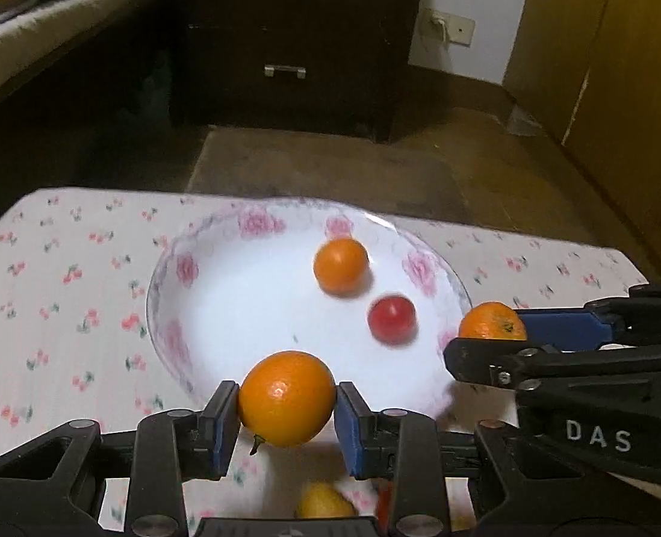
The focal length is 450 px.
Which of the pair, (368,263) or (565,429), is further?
(368,263)

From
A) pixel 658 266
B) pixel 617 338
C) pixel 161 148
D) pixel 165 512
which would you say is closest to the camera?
pixel 165 512

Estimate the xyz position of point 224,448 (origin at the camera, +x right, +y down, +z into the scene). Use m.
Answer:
(-0.026, 0.046, 0.106)

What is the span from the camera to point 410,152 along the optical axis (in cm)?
50.3

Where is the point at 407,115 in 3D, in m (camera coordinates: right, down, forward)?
(0.234, -0.451, 1.270)

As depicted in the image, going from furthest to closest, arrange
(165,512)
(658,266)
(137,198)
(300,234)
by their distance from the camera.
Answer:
(658,266)
(137,198)
(300,234)
(165,512)

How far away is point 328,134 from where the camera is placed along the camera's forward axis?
3.531ft

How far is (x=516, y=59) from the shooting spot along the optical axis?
4.108 feet

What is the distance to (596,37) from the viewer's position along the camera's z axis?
857 mm

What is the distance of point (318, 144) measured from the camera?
483 millimetres

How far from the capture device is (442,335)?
25.7cm

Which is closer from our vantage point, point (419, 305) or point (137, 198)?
point (419, 305)

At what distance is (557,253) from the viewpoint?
0.362m

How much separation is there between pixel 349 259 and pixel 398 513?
214 millimetres

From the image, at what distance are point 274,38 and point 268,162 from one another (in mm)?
611

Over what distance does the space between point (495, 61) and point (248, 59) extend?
2.821ft

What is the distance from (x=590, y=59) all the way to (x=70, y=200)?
3.733 ft

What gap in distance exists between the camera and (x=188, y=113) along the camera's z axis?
3.248ft

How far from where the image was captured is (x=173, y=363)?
19.7 centimetres

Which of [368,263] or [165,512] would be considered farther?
[368,263]

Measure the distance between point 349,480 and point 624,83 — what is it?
1022mm

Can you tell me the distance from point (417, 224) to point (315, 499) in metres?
0.242

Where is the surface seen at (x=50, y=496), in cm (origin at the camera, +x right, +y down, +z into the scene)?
(-4.6, 3.8, 5.7)
